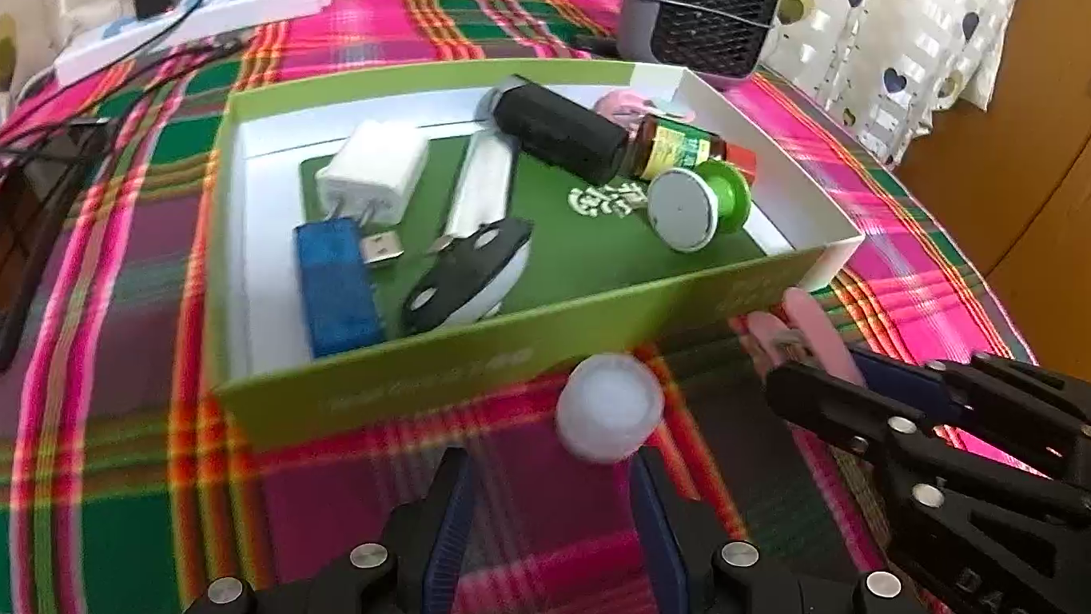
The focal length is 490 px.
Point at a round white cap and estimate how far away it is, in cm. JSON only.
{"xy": [609, 406], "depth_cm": 12.7}
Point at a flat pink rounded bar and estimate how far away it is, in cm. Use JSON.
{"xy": [808, 317], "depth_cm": 13.6}
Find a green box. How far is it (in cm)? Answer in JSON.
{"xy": [468, 363], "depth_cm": 12.2}
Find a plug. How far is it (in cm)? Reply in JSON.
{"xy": [189, 18], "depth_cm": 25.0}
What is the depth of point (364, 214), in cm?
16.3
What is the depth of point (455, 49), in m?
0.27
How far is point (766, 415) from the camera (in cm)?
15.8
